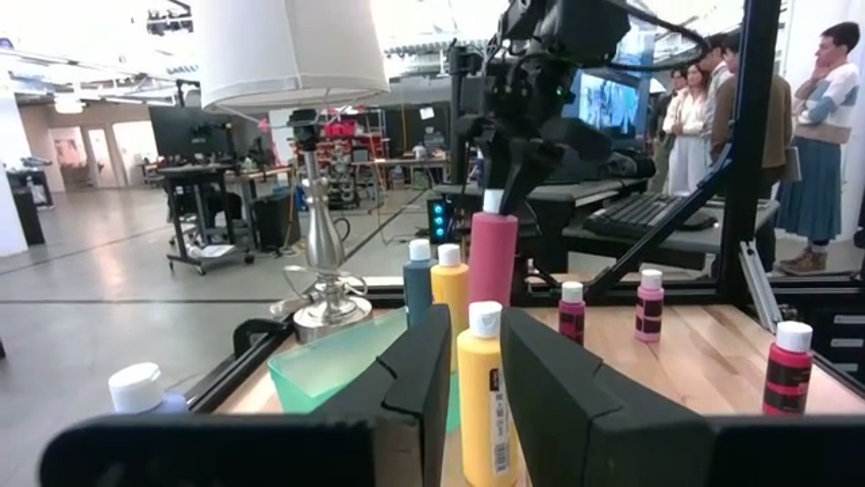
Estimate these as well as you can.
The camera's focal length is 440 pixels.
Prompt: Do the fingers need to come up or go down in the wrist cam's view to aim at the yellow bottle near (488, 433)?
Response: Down, toward the yellow bottle near (488, 433).

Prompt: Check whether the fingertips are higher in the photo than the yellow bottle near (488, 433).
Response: Yes.

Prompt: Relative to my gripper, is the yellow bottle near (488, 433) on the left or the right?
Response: That's right.

